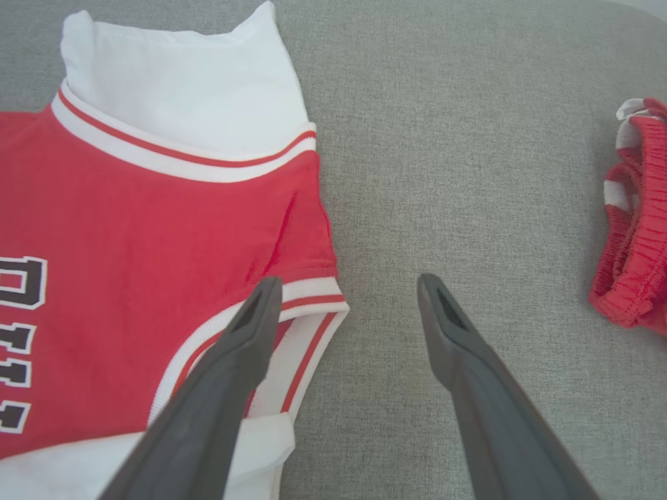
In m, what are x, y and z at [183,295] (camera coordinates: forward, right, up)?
(0.162, -0.069, -0.021)

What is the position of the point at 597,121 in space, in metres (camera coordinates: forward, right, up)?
(0.217, 0.175, 0.086)

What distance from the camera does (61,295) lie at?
16.5cm

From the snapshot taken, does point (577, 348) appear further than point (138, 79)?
No

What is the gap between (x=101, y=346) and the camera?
15.7 centimetres

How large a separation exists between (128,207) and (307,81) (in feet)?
0.411

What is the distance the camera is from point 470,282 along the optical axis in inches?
6.82

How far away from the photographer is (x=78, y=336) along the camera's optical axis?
159 mm

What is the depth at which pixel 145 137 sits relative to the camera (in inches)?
7.07

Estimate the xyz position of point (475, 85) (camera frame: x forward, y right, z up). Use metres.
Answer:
(0.223, 0.093, 0.107)

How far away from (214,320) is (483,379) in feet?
0.396

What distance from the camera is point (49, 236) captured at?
6.88 inches

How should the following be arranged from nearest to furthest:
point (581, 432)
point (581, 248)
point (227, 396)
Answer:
1. point (227, 396)
2. point (581, 432)
3. point (581, 248)

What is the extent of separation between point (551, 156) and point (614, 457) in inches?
6.69

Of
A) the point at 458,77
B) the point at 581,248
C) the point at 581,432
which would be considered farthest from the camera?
the point at 458,77

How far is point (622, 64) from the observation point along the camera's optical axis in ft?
0.809

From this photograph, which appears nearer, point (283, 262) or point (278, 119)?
point (283, 262)

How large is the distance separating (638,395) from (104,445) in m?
0.248

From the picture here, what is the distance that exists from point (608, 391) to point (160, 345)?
0.220 meters

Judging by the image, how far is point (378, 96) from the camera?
216 mm

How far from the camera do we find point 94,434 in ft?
0.477

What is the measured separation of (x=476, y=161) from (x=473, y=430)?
171mm

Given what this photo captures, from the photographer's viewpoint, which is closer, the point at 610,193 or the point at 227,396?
the point at 227,396
